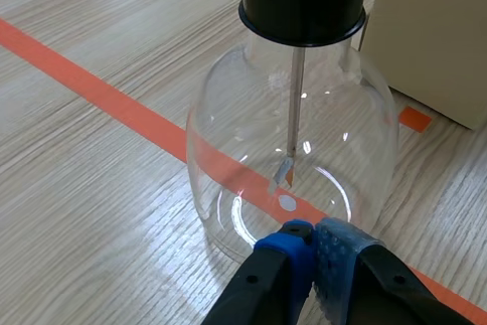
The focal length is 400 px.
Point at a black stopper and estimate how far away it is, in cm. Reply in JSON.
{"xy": [301, 9], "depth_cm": 10.8}
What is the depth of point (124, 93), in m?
0.263
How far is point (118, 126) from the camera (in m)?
0.246
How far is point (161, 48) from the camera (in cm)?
29.1
